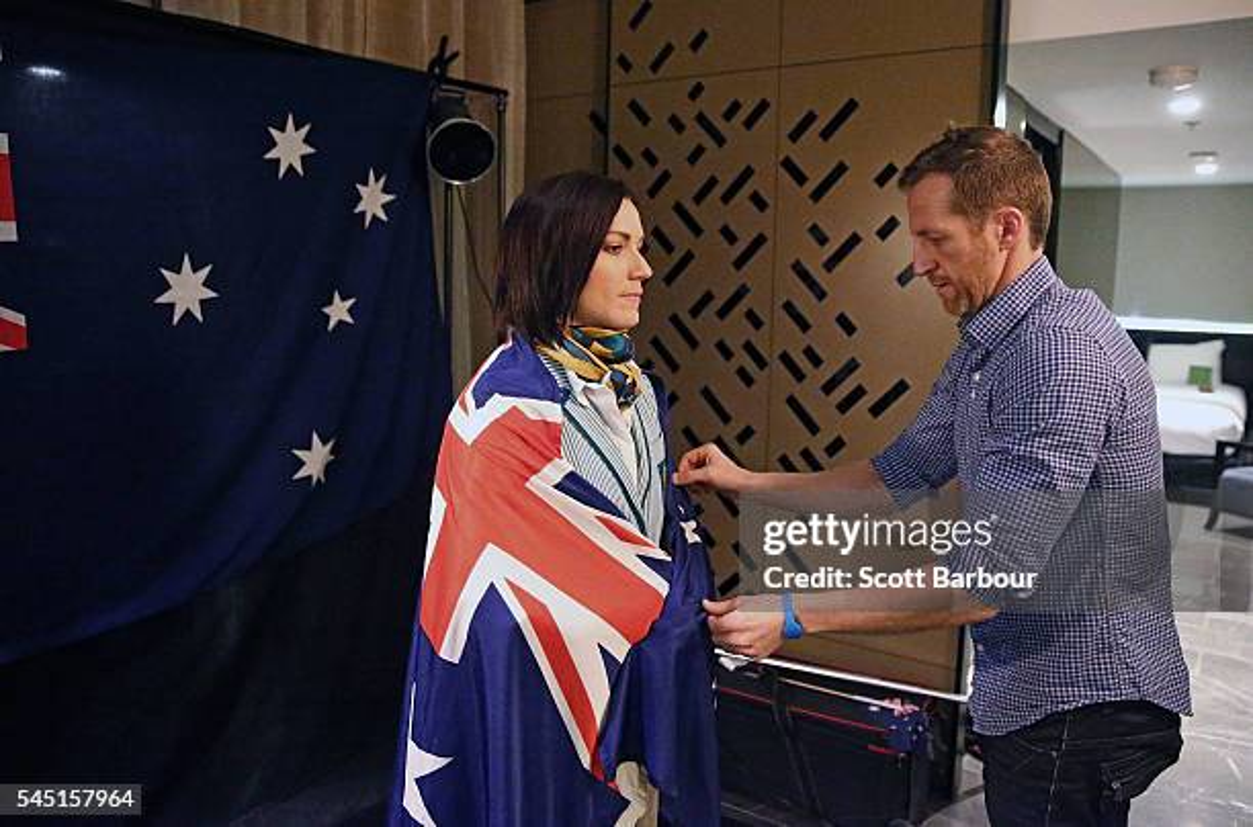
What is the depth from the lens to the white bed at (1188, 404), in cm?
252.0
